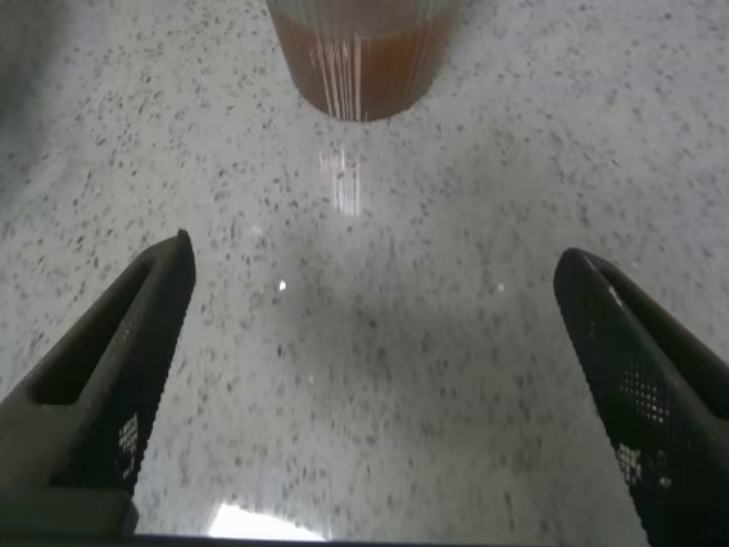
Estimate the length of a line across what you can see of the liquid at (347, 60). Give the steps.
Physical size ~ 6.2 cm
Opposite edges: (286, 60), (439, 60)
Size in the image = 439 - 286 = 153 px
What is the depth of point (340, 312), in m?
0.208
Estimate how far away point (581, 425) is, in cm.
19.3
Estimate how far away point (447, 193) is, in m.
0.218
